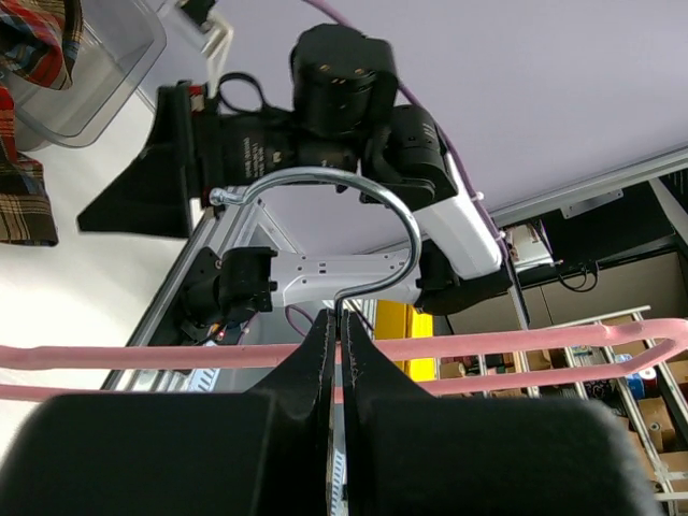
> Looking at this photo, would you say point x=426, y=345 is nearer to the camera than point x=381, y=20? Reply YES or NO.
YES.
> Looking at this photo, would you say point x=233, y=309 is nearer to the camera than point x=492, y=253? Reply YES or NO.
NO.
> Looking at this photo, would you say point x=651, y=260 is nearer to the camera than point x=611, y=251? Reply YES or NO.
NO.
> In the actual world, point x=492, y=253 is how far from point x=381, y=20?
37.7 centimeters.
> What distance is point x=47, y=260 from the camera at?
44.5 centimeters.
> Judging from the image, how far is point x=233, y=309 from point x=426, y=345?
40.9 centimeters.
